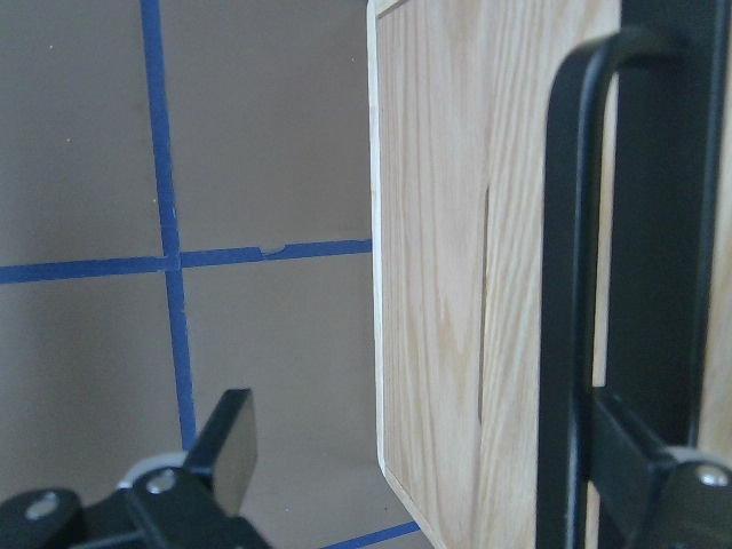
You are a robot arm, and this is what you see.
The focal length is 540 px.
So how far away from us is the handle in this picture, in centimetres?
About 12.9 cm.
Move the jaws to point at the handle: how far each way, in centimetres?
3.7 cm right / 7.0 cm up.
